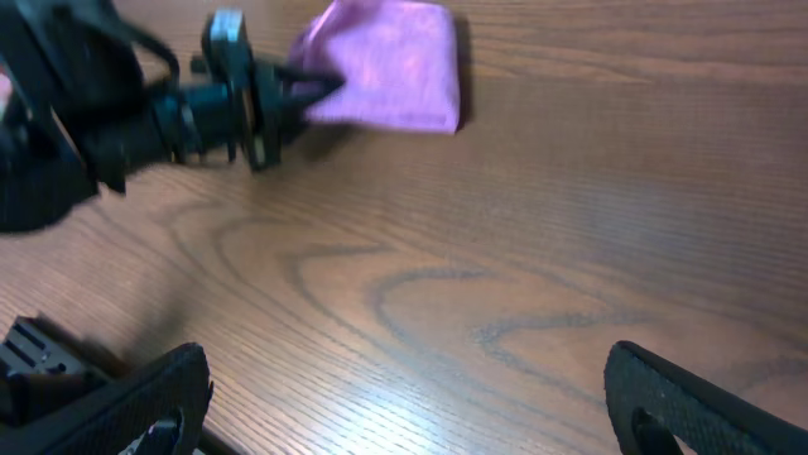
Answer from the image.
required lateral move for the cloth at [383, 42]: Left.
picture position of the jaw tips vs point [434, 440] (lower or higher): Higher.
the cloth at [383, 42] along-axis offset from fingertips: 36 cm.
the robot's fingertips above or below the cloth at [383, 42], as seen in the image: Below.
